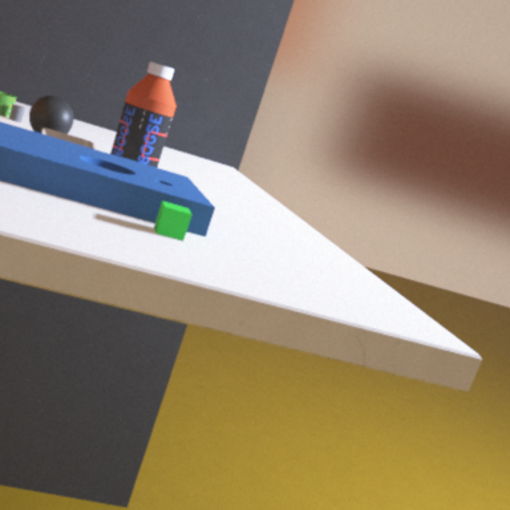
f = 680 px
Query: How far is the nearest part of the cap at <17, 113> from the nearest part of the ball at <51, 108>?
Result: around 7.9 centimetres
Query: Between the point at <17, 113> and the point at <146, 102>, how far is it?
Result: around 25.7 centimetres
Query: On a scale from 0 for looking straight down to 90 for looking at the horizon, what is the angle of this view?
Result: around 79 degrees
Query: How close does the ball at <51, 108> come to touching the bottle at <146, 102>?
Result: around 7.2 centimetres
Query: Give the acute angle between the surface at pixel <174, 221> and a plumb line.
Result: around 0 degrees
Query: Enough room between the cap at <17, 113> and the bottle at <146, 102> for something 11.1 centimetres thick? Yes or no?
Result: yes
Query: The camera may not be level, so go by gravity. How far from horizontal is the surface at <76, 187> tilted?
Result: around 90 degrees
